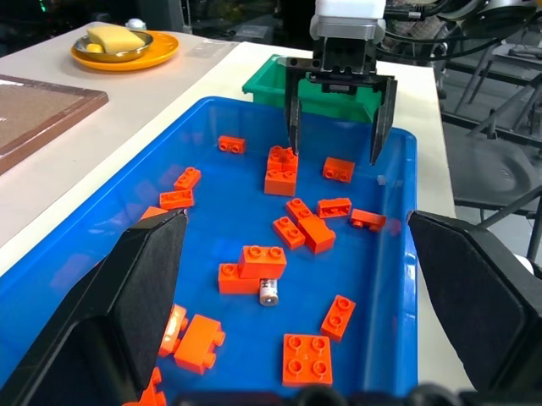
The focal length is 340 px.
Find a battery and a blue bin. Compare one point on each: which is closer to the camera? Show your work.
Battery: at (268, 285), depth ≈ 24.8 cm
Blue bin: at (369, 266), depth ≈ 27.5 cm
Comparison: 24.8 < 27.5
Closer: battery
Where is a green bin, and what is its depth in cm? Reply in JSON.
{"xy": [356, 106], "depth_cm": 34.2}
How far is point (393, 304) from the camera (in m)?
0.199
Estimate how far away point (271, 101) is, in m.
0.369
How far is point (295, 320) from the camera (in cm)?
24.0
